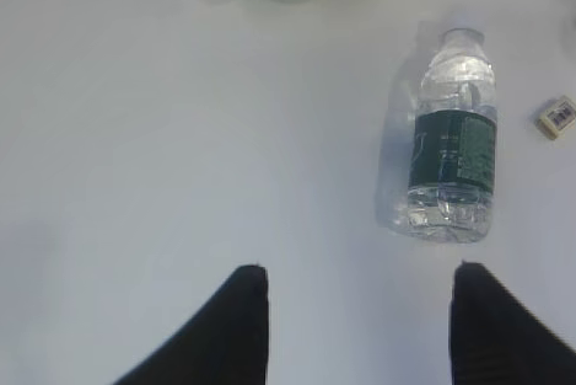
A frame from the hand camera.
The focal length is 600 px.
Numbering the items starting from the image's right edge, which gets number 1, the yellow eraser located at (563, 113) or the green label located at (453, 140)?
the yellow eraser

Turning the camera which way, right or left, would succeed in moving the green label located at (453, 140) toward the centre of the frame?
right

